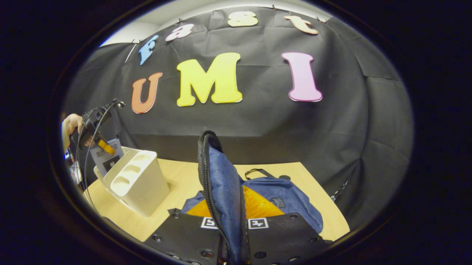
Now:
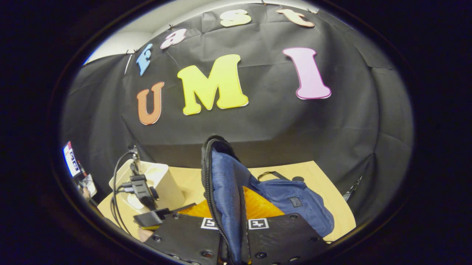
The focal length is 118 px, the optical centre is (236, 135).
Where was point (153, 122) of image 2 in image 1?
[145, 111]
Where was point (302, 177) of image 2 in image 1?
[289, 176]
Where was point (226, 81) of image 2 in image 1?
[223, 77]
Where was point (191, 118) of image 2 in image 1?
[184, 110]
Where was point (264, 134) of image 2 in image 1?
[253, 131]
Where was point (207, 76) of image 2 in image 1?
[205, 71]
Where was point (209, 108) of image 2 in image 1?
[203, 101]
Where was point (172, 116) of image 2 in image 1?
[164, 107]
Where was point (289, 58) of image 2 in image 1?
[286, 61]
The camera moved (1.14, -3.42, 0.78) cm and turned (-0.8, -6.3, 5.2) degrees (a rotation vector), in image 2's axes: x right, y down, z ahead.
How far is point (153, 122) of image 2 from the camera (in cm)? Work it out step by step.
Match in image 1: (145, 111)
Lens distortion: too large to triangulate
Estimated depth ≈ 63.1 cm
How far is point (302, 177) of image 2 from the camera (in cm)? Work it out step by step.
Match in image 1: (289, 176)
Lens distortion: too large to triangulate
Estimated depth ≈ 45.1 cm
